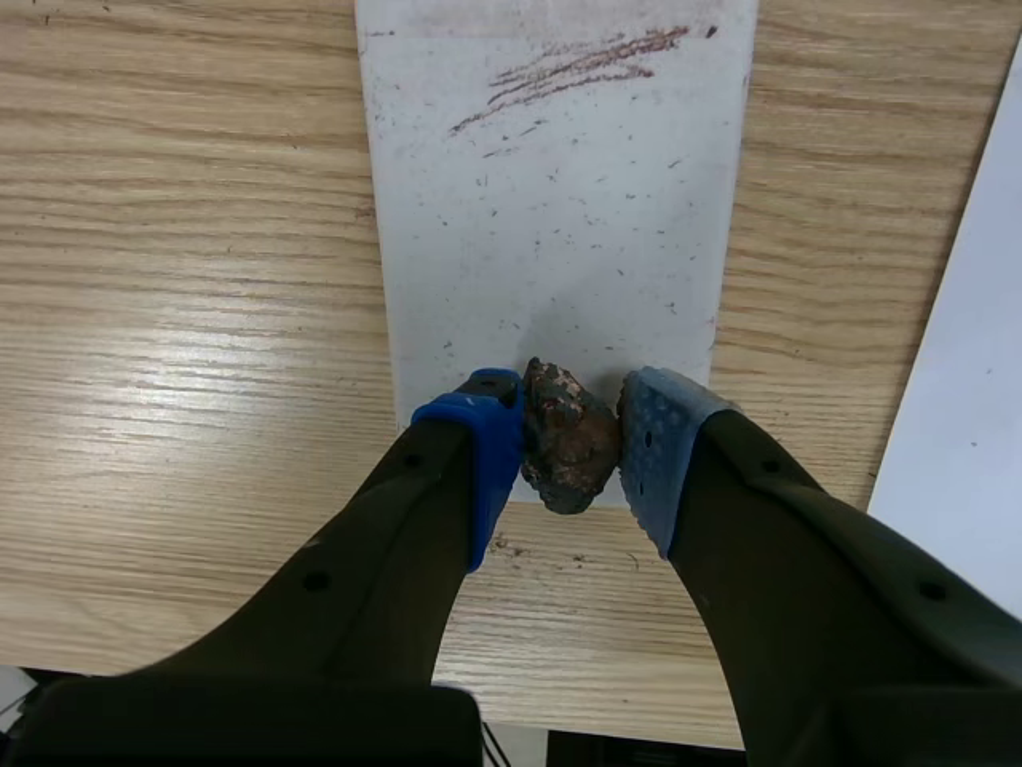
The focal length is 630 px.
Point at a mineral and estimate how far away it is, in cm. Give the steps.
Pixel: (562, 432)
Edge pixels: (524, 436), (620, 436)
Span in the image = 620 - 524 = 96 px
Physical span ~ 2.0 cm
Depth = focal length * physical span / span in the image = 630 * 2.0 / 96 = 13.1 cm
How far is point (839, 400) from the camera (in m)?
0.13
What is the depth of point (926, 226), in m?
0.11
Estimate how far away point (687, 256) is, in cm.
10.6
